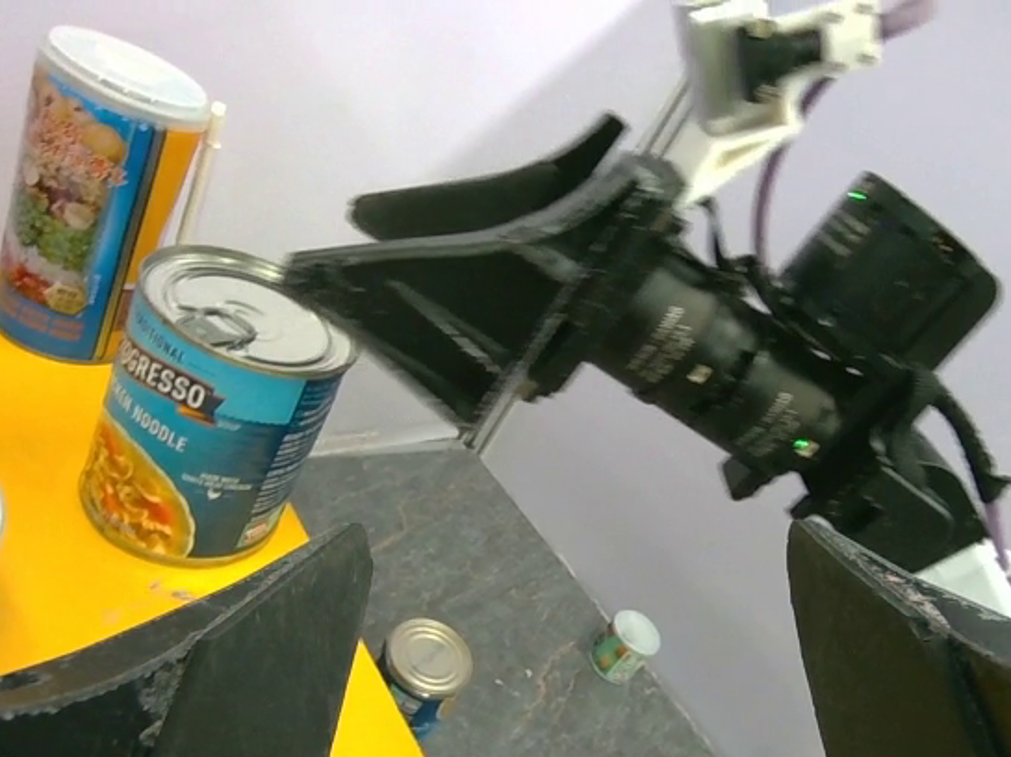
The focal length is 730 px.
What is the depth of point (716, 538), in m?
0.960
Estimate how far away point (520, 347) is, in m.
0.237
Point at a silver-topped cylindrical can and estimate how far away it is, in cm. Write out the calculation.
Pixel: (423, 663)
Opposite edges: (388, 635), (452, 700)
Apparent size = sqrt((452 - 388)**2 + (700 - 635)**2) = 91 px
Actual size ~ 8.0 cm
Depth = focal length * actual size / apparent size = 730 * 8.0 / 91 = 64.2 cm
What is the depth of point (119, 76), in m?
0.305
